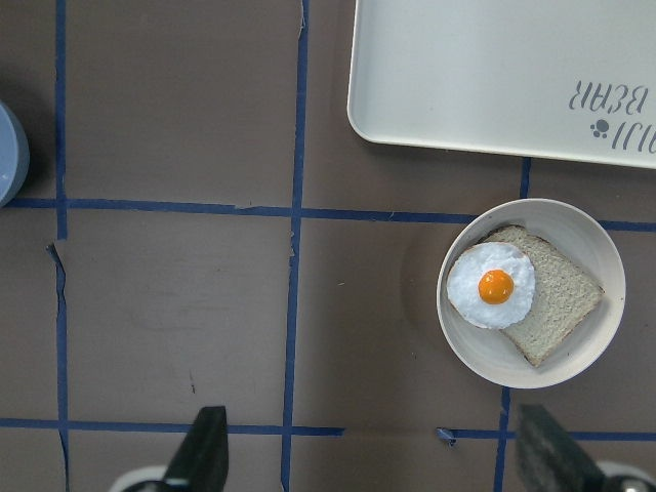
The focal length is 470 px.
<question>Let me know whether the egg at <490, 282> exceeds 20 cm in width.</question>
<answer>no</answer>
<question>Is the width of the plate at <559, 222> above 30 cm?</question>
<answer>no</answer>
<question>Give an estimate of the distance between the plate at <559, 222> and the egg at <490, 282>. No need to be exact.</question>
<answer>10 cm</answer>
